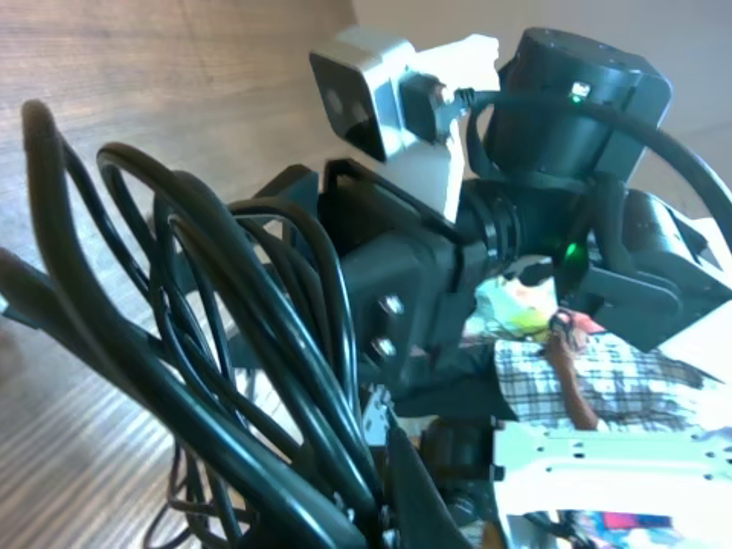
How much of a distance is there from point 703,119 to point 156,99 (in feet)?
2.65

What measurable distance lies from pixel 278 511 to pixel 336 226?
17.1 centimetres

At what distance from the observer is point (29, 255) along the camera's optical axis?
0.25m

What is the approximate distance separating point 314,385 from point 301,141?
1.640 ft

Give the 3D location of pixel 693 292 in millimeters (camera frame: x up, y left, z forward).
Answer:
(-9, -159, 240)

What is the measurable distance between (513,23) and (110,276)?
73.2 centimetres

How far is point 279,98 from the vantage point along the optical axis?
0.52 metres

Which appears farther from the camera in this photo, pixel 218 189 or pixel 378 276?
pixel 218 189

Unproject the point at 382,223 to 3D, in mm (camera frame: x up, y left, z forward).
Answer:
(21, -6, 202)

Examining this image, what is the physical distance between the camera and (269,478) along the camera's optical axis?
0.218 ft

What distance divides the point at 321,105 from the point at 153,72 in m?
0.28

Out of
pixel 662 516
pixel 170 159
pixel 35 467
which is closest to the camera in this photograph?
pixel 35 467

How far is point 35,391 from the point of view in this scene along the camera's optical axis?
0.791 feet

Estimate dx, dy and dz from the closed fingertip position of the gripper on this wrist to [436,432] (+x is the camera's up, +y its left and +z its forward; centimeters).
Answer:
(-10.4, -6.4, 33.9)

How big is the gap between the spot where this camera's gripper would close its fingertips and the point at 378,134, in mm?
120

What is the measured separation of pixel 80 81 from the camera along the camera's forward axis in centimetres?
29.5

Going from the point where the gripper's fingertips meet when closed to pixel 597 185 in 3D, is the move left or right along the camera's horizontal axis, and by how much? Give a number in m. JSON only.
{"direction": "right", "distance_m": 0.112}

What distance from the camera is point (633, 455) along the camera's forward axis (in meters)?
0.38

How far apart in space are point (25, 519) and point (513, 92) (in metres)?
0.30

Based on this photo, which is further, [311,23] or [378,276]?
[311,23]

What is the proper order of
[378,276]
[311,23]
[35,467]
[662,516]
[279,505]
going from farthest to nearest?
[311,23], [662,516], [35,467], [378,276], [279,505]

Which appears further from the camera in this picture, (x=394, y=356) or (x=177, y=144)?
(x=177, y=144)

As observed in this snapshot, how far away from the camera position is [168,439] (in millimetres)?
311

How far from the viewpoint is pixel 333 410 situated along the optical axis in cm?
8.3

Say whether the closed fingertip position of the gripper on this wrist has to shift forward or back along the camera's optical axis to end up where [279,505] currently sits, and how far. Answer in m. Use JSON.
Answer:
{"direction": "back", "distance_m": 0.031}

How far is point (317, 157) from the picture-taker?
0.58 meters

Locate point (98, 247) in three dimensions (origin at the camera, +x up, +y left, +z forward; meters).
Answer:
(0.016, 0.156, 0.285)
